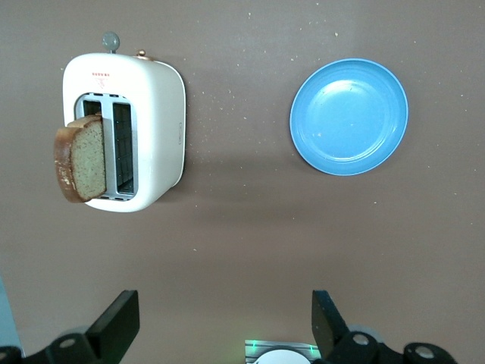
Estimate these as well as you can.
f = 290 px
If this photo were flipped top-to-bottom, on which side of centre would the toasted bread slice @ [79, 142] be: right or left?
left
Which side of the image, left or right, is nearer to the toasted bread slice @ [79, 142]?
left
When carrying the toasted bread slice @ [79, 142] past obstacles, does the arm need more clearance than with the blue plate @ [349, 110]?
no
